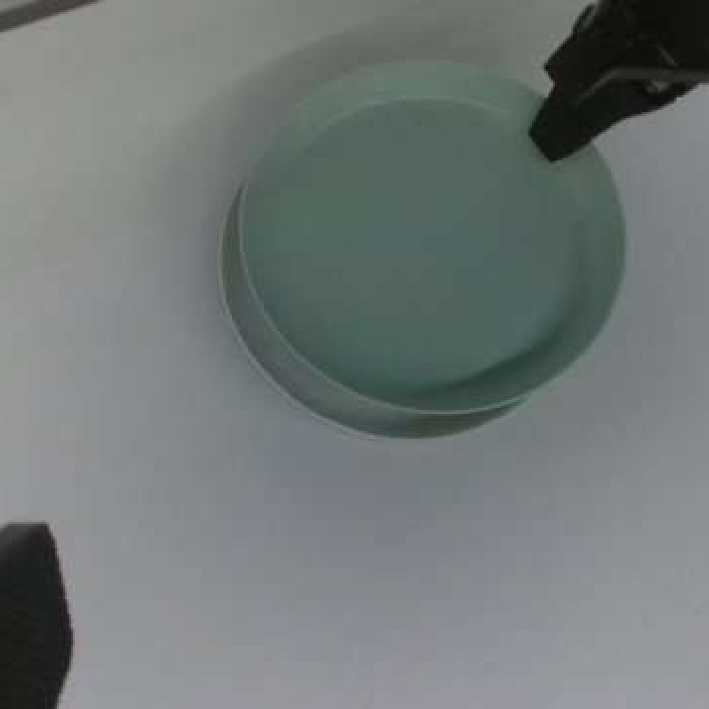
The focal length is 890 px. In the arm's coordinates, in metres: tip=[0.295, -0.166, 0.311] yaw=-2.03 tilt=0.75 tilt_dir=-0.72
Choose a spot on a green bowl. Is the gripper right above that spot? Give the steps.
Green bowl: pixel (424, 237)
Spot straight below the gripper: (244, 645)
Gap right in the image ~ 0.094 m
Gap up in the image ~ 0.209 m
Image right, in the arm's axes = (cos(yaw), sin(yaw)) = (cos(-2.03), sin(-2.03)) = (-0.443, -0.896)
Image up, in the arm's axes = (-sin(yaw), cos(yaw)) = (0.896, -0.443)
Move = gap right * image right + gap up * image up = 0.094 * (-0.443, -0.896) + 0.209 * (0.896, -0.443) = (0.146, -0.177) m
Goal = tip + move = (0.295, -0.166) + (0.146, -0.177) = (0.441, -0.343) m
Length of the move = sqrt(0.146**2 + (-0.177)**2) = 0.229 m
Lined up (within 0.02 m)? 0.229 >= 0.02, so no
